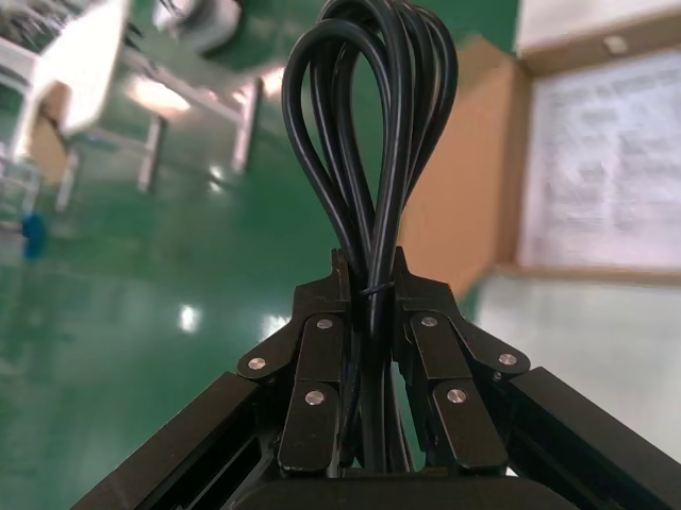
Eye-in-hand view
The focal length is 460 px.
Point (186, 124) or point (612, 80): which one is farther away from the camera? Reply in plain English.
Point (186, 124).
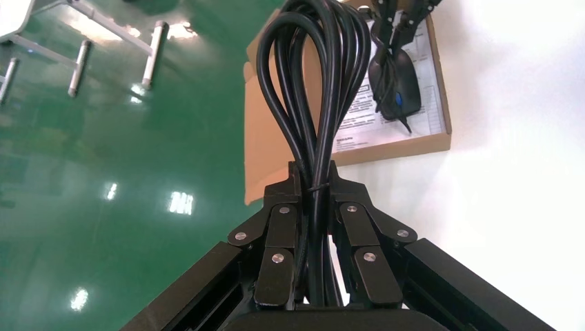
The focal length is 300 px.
Point (139, 287) or point (60, 144): which one is farther away from the camera? Reply in plain English.
Point (60, 144).
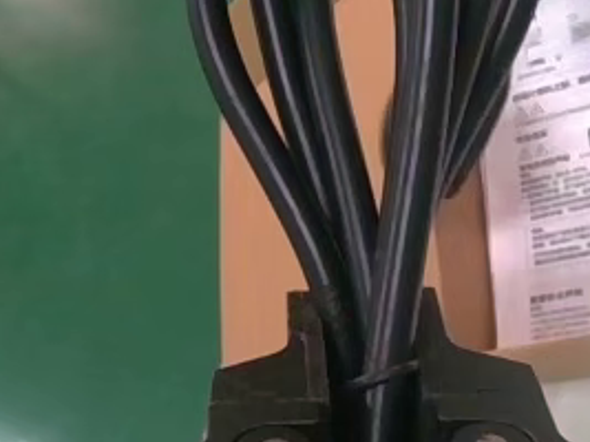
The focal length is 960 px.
Point (40, 118) or point (202, 255): which one is farther away from the camera? Reply in plain English.
Point (40, 118).
